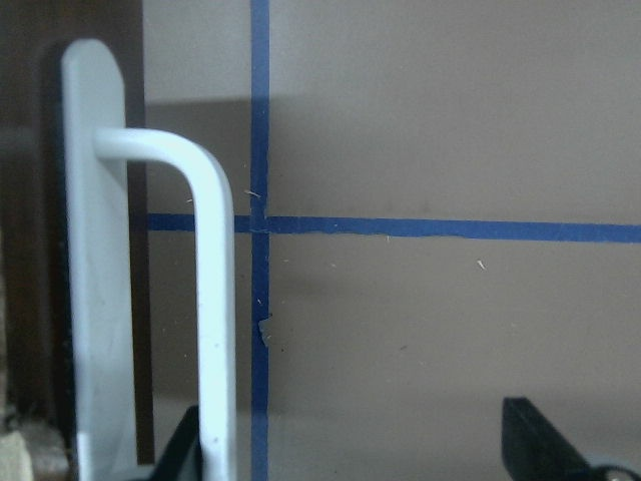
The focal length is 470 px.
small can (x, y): not in view
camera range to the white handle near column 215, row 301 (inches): 5.2
